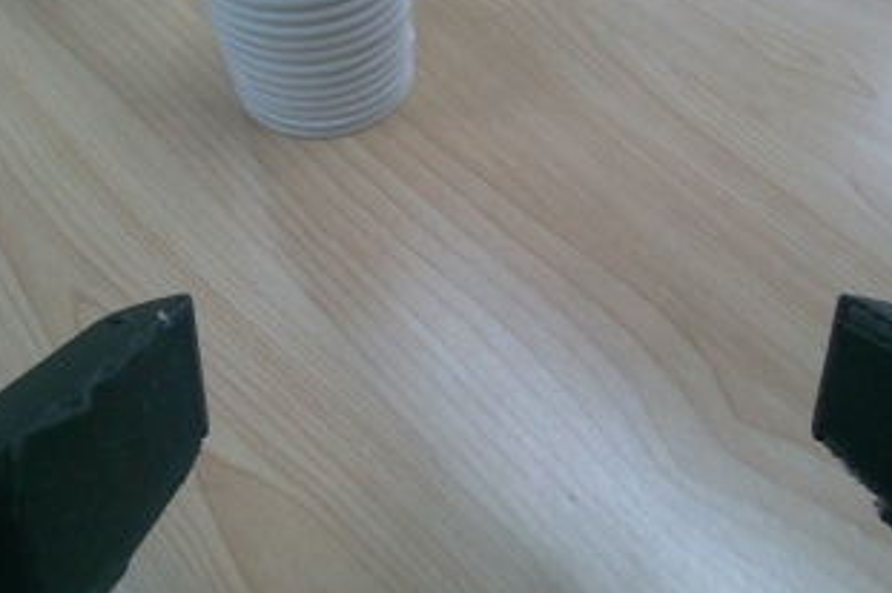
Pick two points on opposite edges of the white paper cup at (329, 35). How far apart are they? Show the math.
Actual size ≈ 6.7 cm
Opposite edges: (219, 35), (411, 35)
Apparent size = 411 − 219 = 192 px
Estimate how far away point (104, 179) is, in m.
0.23
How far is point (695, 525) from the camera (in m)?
0.17
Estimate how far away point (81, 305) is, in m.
0.20
